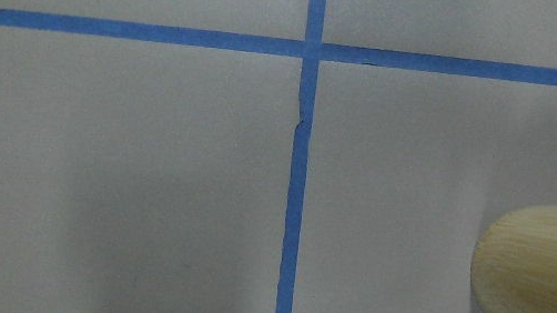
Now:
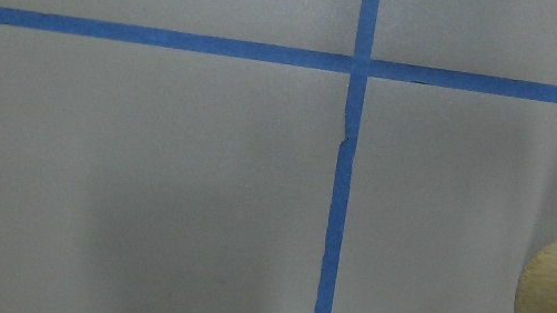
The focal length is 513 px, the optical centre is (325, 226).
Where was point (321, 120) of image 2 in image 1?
[275, 104]
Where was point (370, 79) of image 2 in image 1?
[321, 62]
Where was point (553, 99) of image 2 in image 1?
[499, 76]
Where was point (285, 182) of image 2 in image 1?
[243, 166]
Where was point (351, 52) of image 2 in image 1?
[302, 37]
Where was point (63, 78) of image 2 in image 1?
[22, 72]
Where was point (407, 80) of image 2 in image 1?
[358, 62]
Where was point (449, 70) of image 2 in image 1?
[398, 51]
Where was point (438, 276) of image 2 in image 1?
[396, 252]
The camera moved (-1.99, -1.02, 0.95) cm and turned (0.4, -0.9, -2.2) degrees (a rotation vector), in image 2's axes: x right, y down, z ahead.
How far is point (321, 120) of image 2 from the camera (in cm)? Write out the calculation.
Same point in image 1: (275, 104)
Lens distortion: small
Without the rotation = (275, 104) rotated by (-0.4, 0.9, 2.2) degrees = (288, 106)
Parallax in x = 288 - 321 = -33 px
Pixels from centre = 288 - 325 = -37 px
Depth = (focal length * move right - pixels from centre * move ahead) / parallax = (513 * (-1.99) - (-37) * 0.95) / (-33) = (-1020.87 - (-35.15)) / (-33) = -985.72 / (-33) = 29.9 cm
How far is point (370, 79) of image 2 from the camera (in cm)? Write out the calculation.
Same point in image 1: (321, 62)
Lens distortion: small
Without the rotation = (321, 62) rotated by (-0.4, 0.9, 2.2) degrees = (335, 66)
Parallax in x = 335 - 370 = -35 px
Pixels from centre = 335 - 325 = 10 px
Depth = (focal length * move right - pixels from centre * move ahead) / parallax = (513 * (-1.99) - 10 * 0.95) / (-35) = (-1020.87 - 9.5) / (-35) = -1030.37 / (-35) = 29.4 cm
